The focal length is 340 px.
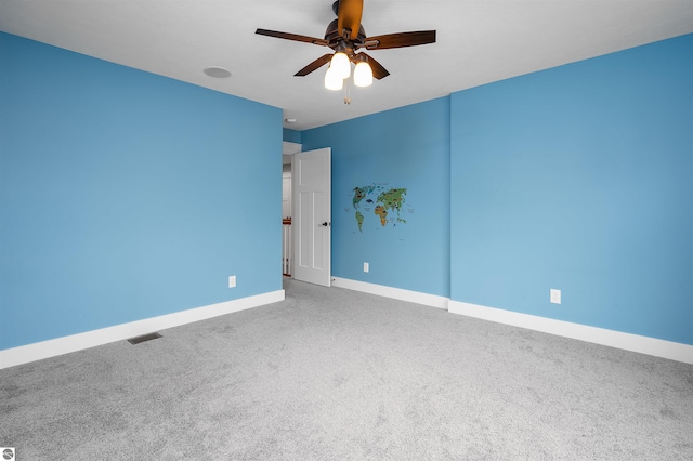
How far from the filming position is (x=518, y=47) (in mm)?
2707

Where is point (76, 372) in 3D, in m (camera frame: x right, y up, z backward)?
(-1.89, -1.00, -2.40)

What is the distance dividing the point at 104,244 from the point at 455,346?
311cm

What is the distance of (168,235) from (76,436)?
1957mm

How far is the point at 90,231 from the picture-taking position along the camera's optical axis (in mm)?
2865

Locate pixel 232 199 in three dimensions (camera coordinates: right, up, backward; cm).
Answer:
(-129, 35, -388)

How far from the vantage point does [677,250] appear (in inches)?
103

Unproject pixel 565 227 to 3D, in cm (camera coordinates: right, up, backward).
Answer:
(198, 2, -309)

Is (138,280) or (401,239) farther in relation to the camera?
(401,239)

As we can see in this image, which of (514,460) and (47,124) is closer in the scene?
(514,460)

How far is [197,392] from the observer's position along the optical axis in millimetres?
2135

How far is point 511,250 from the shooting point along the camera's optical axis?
342 centimetres

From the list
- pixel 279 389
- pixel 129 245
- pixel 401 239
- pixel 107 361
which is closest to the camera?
pixel 279 389

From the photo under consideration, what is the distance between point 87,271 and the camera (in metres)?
2.85

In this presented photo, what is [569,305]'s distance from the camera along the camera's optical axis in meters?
3.08

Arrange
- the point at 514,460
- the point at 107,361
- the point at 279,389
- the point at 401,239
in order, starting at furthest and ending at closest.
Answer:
the point at 401,239, the point at 107,361, the point at 279,389, the point at 514,460

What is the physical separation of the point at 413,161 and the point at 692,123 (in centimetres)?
244

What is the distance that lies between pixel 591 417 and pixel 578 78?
2.68 metres

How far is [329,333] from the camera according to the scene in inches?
124

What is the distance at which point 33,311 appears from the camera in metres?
2.61

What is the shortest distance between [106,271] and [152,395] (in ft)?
4.57

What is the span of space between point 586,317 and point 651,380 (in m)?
0.75

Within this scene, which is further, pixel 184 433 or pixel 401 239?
pixel 401 239
